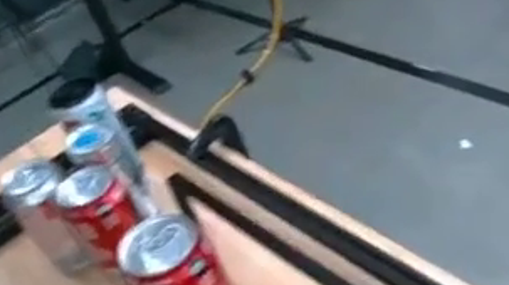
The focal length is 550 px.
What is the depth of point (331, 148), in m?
2.02
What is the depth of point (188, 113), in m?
2.39
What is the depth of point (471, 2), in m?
2.52
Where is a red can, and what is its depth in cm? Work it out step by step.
Pixel: (94, 202)
Opposite edges: (76, 233), (128, 193)
Size in the image = sqrt((128 - 76)^2 + (233 - 193)^2) = 66 px
Actual size ≈ 6.1 cm
Distance from the camera = focal length * actual size / size in the image = 550 * 6.1 / 66 = 50.8 cm
